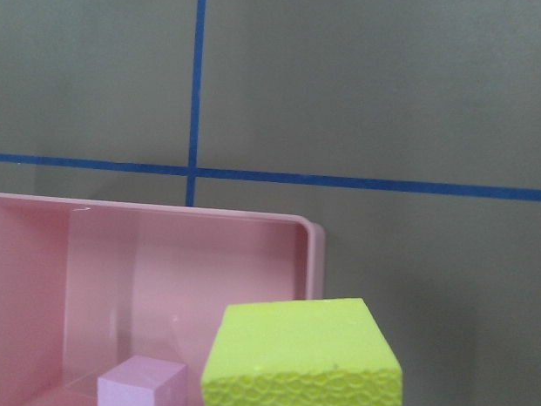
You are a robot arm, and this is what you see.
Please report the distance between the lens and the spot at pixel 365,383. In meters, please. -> 0.132 m
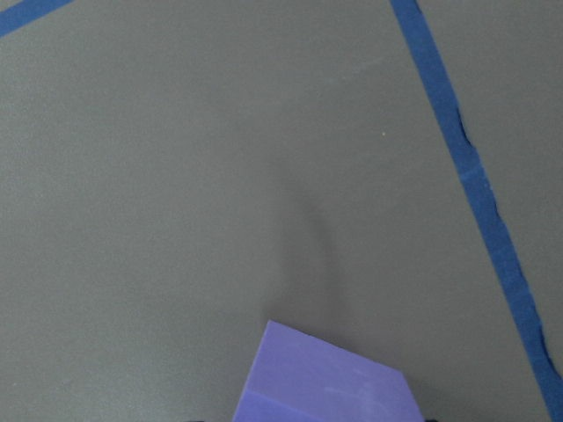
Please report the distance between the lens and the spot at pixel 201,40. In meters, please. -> 0.173 m
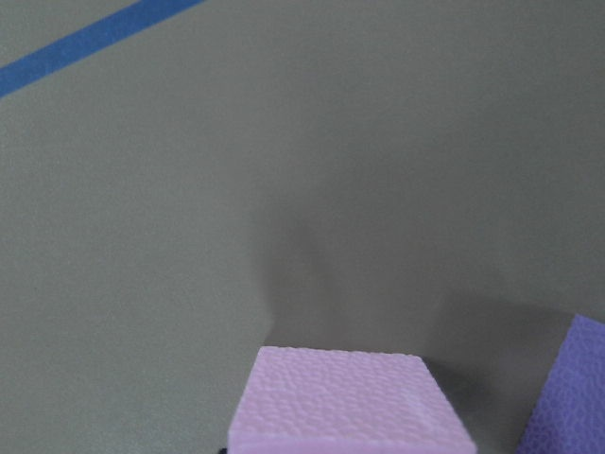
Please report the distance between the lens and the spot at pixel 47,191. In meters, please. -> 0.169 m
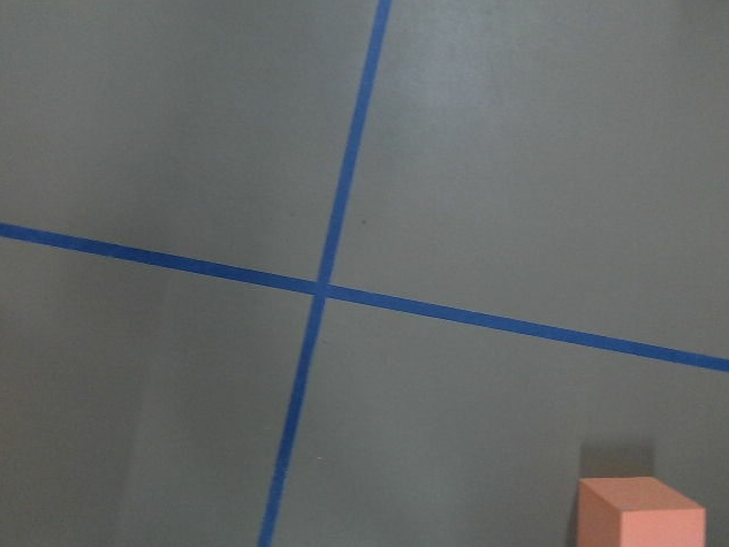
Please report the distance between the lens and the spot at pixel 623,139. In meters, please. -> 0.421 m
